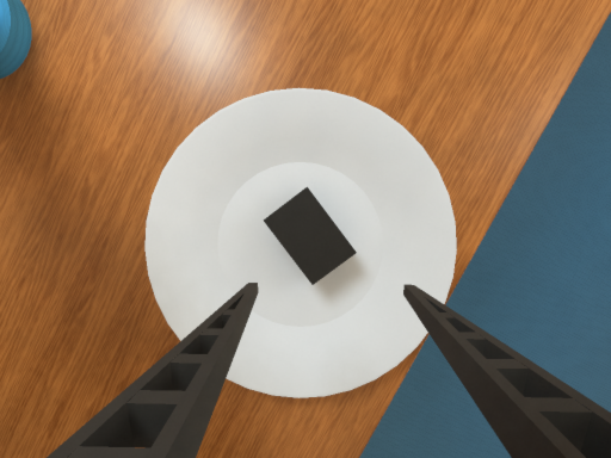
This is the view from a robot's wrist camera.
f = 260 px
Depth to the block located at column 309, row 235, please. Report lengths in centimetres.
21.5 centimetres
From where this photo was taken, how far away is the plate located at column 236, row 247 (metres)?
0.246 metres
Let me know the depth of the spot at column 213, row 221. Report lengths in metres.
0.243 metres
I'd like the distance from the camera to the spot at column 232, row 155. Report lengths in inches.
9.2 inches
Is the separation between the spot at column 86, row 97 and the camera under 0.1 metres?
No
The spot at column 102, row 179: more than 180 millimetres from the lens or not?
Yes
